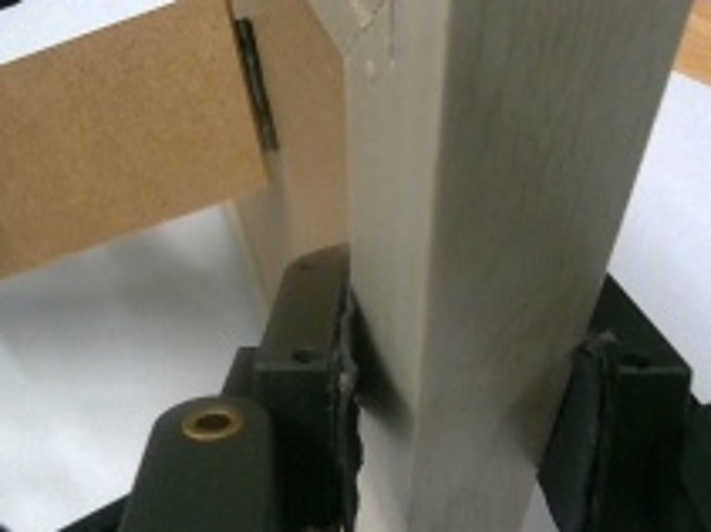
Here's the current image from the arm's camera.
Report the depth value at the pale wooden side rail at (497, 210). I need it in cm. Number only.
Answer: 6.4
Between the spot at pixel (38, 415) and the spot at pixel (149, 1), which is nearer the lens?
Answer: spot at pixel (38, 415)
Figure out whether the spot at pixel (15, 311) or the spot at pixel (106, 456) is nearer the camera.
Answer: spot at pixel (106, 456)
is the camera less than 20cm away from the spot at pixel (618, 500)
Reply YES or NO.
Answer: YES
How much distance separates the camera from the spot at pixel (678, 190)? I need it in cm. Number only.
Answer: 30.0
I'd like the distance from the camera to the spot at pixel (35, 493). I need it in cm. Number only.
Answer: 24.8
